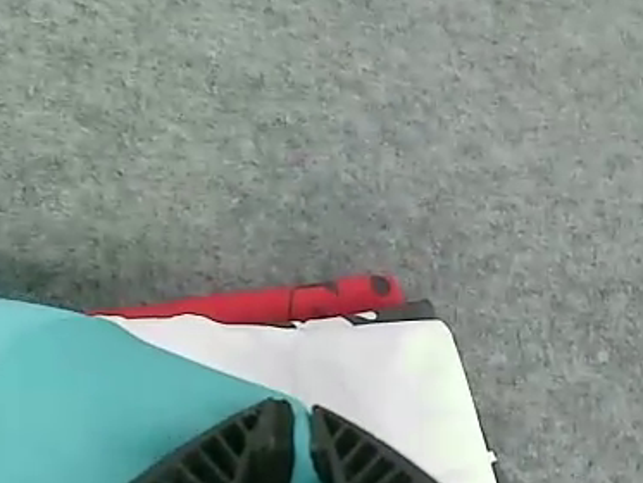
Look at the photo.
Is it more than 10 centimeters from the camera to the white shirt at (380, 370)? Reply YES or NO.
YES
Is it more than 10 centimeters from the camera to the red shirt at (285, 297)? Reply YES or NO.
YES
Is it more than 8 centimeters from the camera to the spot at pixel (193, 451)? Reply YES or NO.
YES
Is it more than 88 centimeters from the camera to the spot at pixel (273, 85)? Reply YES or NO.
NO
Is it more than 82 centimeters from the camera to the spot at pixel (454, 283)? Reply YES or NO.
NO
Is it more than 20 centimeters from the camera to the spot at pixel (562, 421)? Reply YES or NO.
YES
